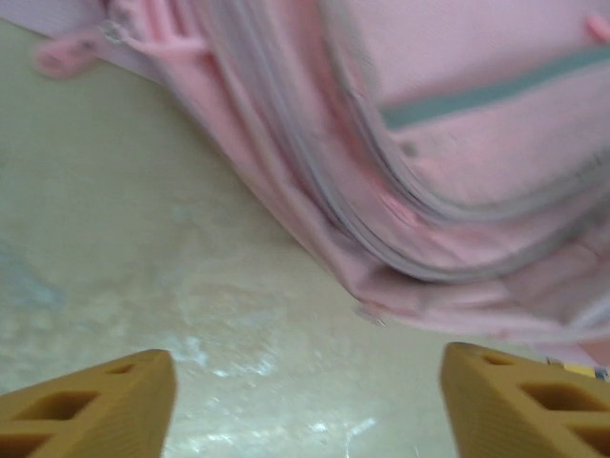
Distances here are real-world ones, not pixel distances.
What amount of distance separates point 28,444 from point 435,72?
0.168m

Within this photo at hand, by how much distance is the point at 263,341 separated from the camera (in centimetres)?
18.3

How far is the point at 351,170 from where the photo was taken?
14.6 centimetres

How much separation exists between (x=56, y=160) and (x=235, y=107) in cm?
8.0

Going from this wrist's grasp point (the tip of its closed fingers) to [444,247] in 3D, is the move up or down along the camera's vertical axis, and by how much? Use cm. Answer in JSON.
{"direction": "up", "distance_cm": 2.7}

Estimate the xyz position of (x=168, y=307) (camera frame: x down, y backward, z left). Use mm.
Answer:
(35, -168, 60)

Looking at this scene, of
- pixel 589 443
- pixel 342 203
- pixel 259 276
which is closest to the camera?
pixel 589 443

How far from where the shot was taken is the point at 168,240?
0.557 ft

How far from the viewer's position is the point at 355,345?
0.664 ft

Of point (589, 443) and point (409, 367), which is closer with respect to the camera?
point (589, 443)

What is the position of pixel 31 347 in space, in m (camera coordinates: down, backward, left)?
(0.047, -0.147, 0.108)

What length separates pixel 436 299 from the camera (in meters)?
0.153

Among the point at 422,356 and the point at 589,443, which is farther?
the point at 422,356

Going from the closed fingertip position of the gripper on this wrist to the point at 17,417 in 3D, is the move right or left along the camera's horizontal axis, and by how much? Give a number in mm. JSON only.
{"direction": "left", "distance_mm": 51}

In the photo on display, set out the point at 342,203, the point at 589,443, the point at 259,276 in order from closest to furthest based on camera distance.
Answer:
the point at 589,443
the point at 342,203
the point at 259,276

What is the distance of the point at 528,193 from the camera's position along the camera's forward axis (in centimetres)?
16.3

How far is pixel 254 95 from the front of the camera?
0.141 meters

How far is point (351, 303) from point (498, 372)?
5.16 inches

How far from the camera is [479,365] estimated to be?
0.077 m

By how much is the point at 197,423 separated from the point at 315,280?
0.087 metres

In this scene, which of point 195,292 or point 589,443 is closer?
point 589,443

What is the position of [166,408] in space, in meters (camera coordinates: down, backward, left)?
(0.044, -0.090, 0.033)

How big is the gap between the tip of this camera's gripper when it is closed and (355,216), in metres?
0.071

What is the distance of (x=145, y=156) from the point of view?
169 millimetres

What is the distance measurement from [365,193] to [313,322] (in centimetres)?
8.0

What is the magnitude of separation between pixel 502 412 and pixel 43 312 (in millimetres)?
163

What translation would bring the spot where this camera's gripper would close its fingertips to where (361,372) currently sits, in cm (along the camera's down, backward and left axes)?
(4.4, -11.0, -3.1)
